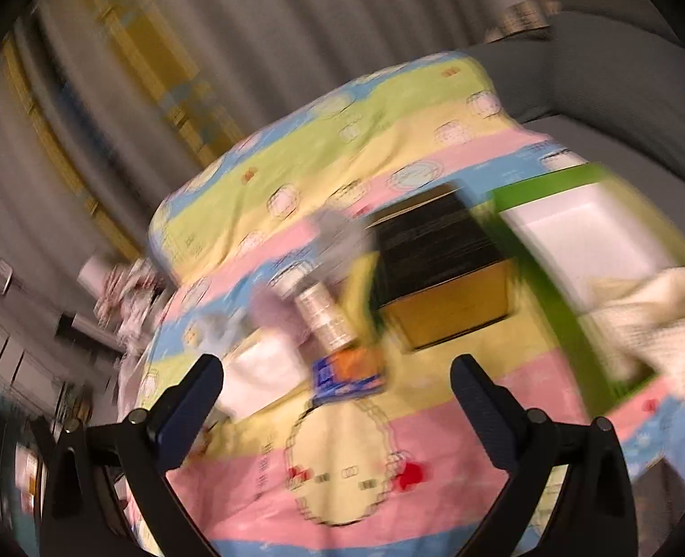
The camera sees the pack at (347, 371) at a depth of 269 millimeters.
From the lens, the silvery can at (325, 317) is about 284 millimeters away.
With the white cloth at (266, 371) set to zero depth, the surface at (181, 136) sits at 509 millimeters.
